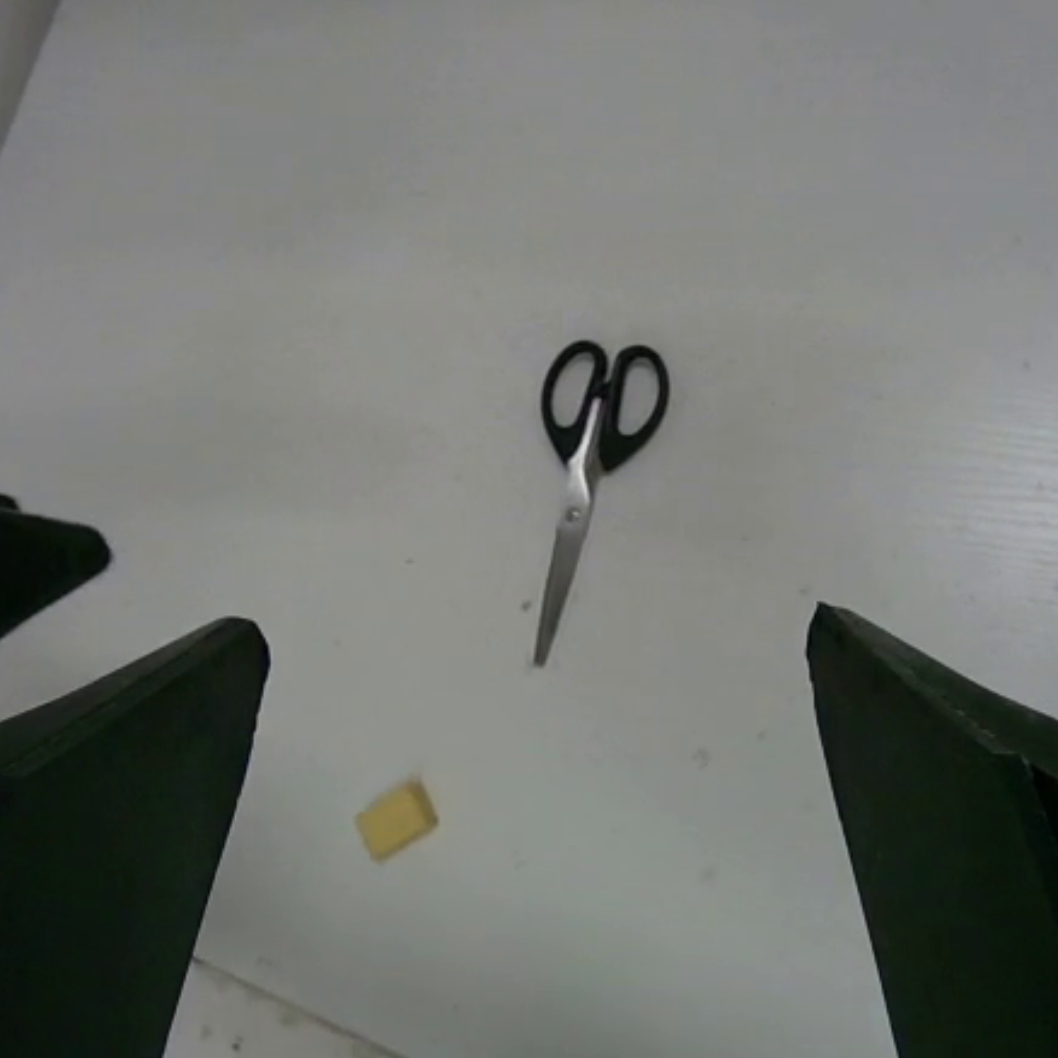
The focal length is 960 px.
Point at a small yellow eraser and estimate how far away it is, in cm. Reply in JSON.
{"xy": [399, 817], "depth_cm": 43.9}
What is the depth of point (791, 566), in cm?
41.1
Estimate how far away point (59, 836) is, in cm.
9.1
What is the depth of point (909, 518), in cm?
39.8
